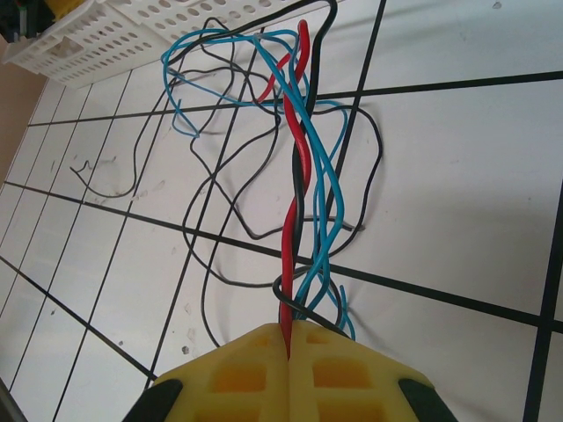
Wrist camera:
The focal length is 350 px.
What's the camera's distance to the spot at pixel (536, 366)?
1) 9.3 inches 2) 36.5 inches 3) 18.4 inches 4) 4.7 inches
4) 4.7 inches
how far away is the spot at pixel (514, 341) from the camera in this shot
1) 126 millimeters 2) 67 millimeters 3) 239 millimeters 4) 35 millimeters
1) 126 millimeters
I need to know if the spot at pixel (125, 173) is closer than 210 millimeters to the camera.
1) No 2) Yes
1) No
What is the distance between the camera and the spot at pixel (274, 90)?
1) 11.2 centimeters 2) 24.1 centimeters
2) 24.1 centimeters
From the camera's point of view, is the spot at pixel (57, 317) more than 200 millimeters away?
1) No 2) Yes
2) Yes
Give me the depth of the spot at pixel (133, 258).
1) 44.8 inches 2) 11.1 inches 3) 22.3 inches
2) 11.1 inches
